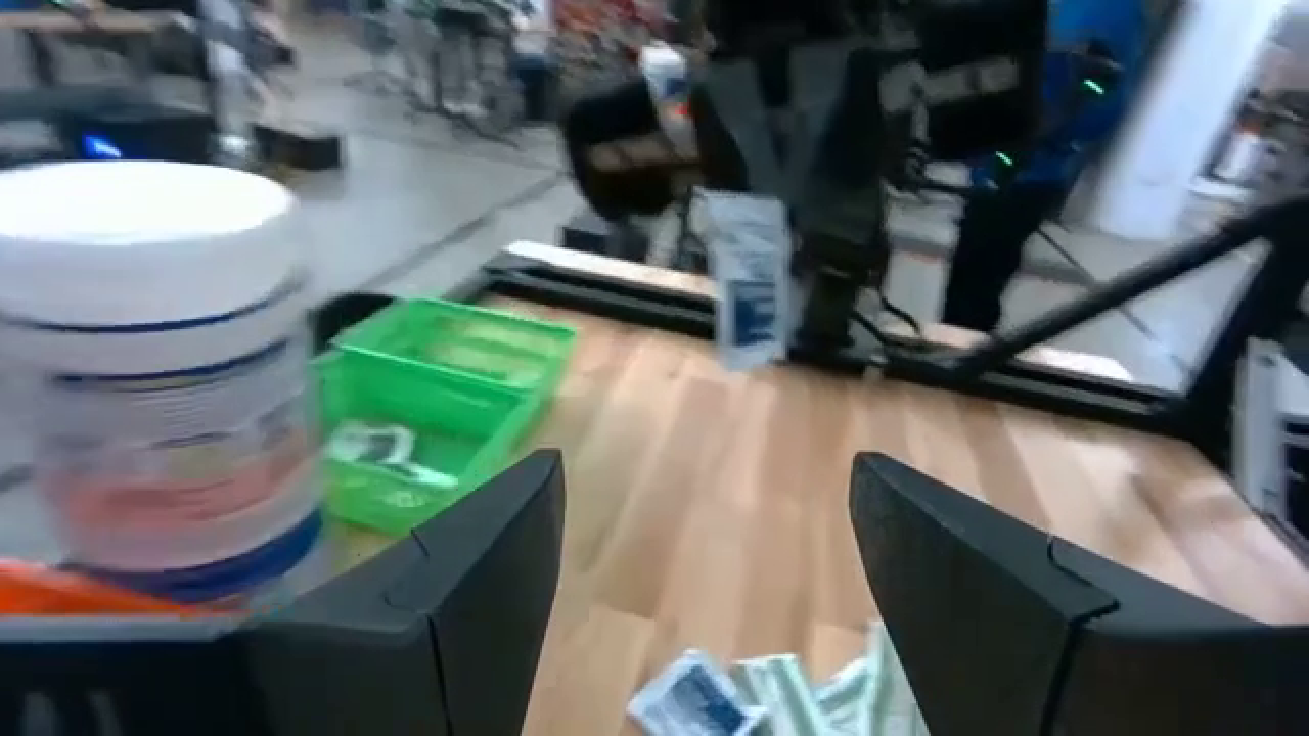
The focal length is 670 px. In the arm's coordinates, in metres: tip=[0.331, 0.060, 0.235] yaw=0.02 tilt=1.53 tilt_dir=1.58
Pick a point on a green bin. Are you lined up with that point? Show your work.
Green bin: pixel (440, 389)
Where the gripper would land, going straight down: below the picture
Gap right in the picture ≈ -0.152 m
Gap up in the picture ≈ 0.349 m
Picture right, in the arm's axes = (cos(yaw), sin(yaw)) = (cos(0.02), sin(0.02)) = (1.000, 0.020)
Picture up, in the arm's axes = (-sin(yaw), cos(yaw)) = (-0.020, 1.000)
Move = gap right × picture right + gap up × picture up = -0.152 × (1.000, 0.020) + 0.349 × (-0.020, 1.000) = (-0.159, 0.346) m
Goal = tip + move = (0.331, 0.060) + (-0.159, 0.346) = (0.172, 0.406) m
Distance to move = √((-0.159)² + 0.346²) = 0.381 m
Lined up (within 0.02 m)? 0.381 ≥ 0.02, so no
